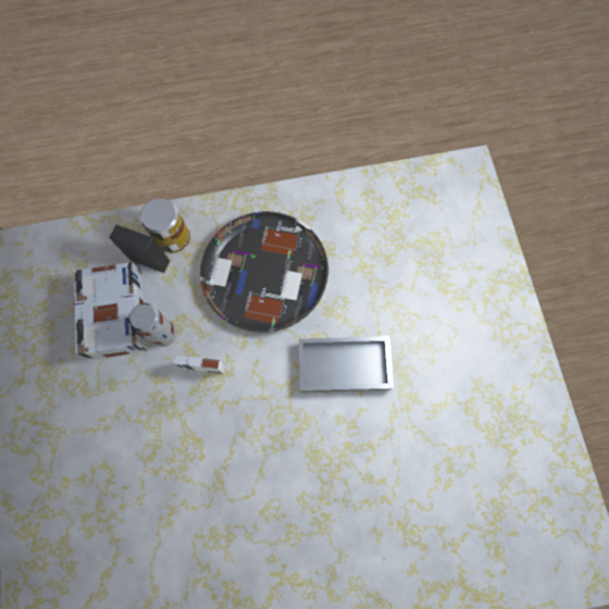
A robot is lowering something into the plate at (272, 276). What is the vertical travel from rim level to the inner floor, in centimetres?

2.2 centimetres

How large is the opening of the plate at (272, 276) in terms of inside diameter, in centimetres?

25.0 centimetres

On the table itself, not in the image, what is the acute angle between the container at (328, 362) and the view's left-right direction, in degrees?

1 degree

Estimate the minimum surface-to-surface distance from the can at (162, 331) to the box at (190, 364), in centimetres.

4.1 centimetres

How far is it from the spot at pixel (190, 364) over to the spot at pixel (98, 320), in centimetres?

20.2 centimetres

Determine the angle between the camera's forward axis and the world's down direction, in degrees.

17 degrees

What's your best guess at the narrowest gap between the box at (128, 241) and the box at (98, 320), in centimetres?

1.4 centimetres

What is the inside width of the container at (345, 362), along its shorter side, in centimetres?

8.3 centimetres

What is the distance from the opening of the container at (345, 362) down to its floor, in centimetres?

3.0 centimetres

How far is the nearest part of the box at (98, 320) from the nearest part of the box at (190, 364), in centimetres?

7.6 centimetres

